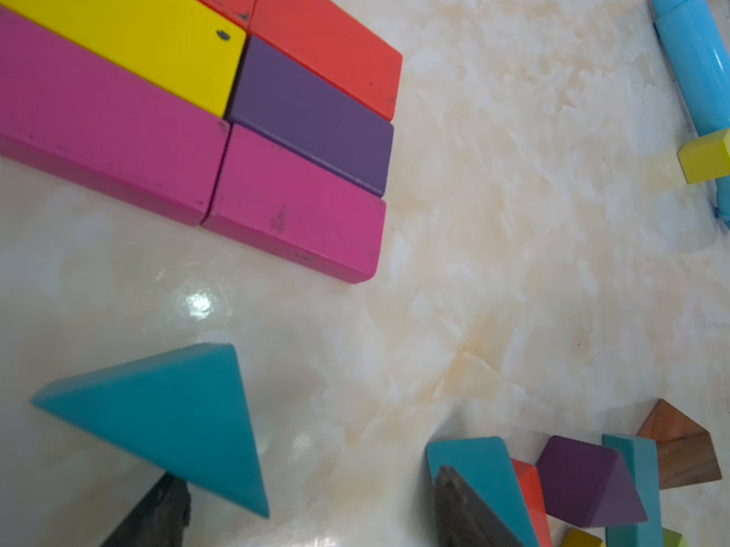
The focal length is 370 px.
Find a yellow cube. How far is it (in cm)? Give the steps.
Pixel: (712, 156)
Opposite edges: (703, 136), (717, 177)
Size in pixels = √((717 - 703)² + (177 - 136)²) = 43 px
Actual size ≈ 3.5 cm
Distance = focal length × actual size / size in pixels = 370 × 3.5 / 43 = 30.1 cm
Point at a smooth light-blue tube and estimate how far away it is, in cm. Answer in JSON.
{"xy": [693, 31], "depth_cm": 31.5}
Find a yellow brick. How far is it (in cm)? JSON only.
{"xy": [106, 3], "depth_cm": 9.6}
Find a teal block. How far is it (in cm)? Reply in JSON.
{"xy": [635, 541], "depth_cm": 19.2}
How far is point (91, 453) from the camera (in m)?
0.096
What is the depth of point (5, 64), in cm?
8.4
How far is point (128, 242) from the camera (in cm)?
10.6
